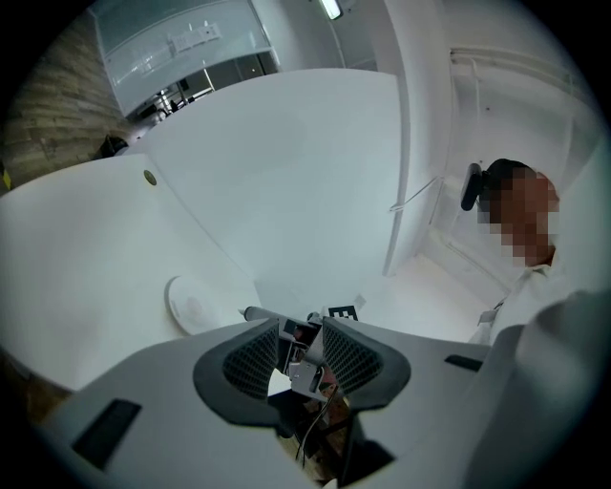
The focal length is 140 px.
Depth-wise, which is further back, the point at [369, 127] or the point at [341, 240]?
point at [341, 240]

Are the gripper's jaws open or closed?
Open

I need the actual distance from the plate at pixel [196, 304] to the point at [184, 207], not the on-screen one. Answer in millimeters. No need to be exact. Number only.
419

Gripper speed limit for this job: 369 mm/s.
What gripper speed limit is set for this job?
369 mm/s

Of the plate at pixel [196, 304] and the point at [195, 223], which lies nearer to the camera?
plate at pixel [196, 304]

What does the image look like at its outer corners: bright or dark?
Dark, with rounded vignetting

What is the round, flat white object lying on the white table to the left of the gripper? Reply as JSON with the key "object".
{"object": "plate"}

